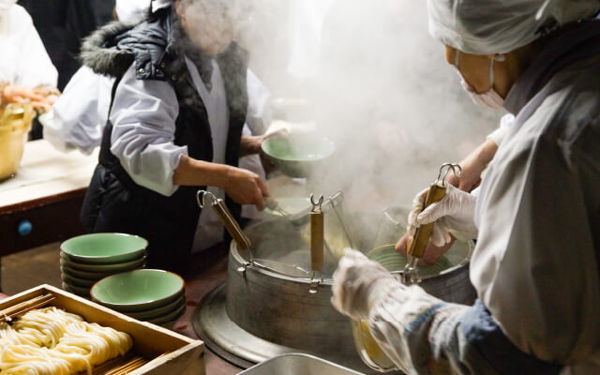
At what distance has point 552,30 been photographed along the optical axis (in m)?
1.22

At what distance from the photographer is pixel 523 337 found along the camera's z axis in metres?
1.14

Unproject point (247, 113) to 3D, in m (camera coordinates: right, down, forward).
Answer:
(-0.27, -0.38, 3.38)

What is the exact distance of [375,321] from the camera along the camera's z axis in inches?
54.3

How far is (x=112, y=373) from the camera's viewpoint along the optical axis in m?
1.69

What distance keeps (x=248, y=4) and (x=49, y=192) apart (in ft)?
4.62

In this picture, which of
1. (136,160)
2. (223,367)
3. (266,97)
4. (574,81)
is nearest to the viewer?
(574,81)

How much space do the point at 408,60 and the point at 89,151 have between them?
6.16ft

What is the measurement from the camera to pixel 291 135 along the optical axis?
3.08 meters

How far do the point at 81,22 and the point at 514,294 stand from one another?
17.4 feet

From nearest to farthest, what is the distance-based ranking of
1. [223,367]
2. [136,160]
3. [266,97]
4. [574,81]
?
[574,81]
[223,367]
[136,160]
[266,97]

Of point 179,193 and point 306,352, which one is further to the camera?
point 179,193

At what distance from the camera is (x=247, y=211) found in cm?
336

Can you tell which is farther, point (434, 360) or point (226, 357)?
point (226, 357)

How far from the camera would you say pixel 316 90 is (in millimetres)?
3576

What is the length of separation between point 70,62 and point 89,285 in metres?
4.02

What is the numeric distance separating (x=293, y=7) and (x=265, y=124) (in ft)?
2.10

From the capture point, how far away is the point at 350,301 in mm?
1469

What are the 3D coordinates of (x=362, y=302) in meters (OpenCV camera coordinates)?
(0.14, 0.25, 1.45)

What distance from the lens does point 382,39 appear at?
322 cm

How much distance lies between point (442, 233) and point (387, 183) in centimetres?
115

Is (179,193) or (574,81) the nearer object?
(574,81)

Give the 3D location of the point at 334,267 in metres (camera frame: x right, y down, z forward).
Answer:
(0.12, 0.28, 2.35)
